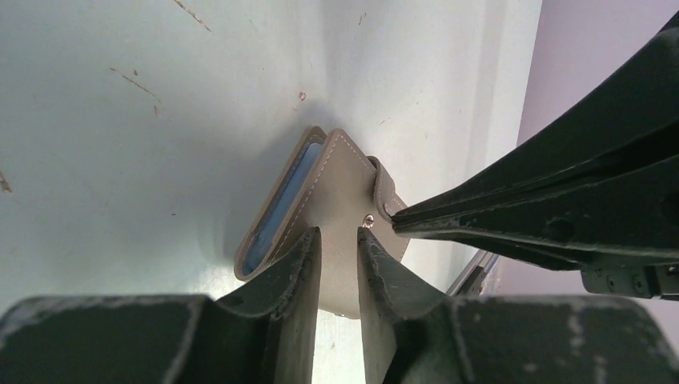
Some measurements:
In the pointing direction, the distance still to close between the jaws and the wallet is 1.6 centimetres.
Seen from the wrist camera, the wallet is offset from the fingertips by 0.2 centimetres left.
